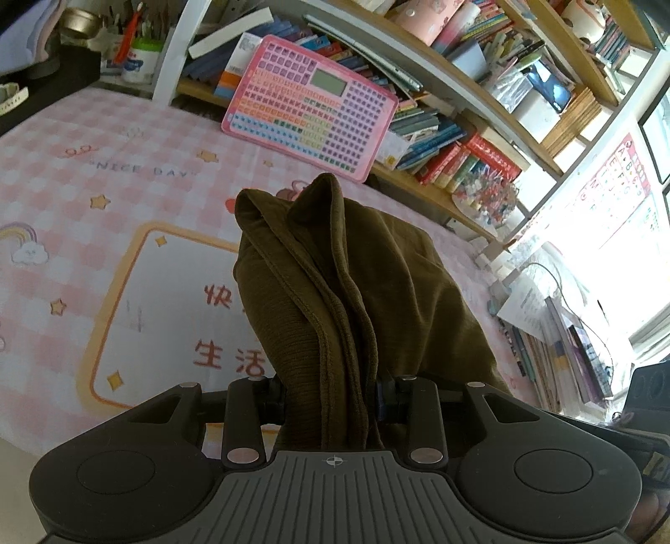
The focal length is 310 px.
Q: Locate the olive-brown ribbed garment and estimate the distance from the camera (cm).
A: (335, 285), 13 centimeters
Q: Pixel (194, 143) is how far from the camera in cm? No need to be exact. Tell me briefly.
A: Depth: 43 centimeters.
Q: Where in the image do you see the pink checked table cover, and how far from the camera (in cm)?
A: (84, 176), 27 centimeters
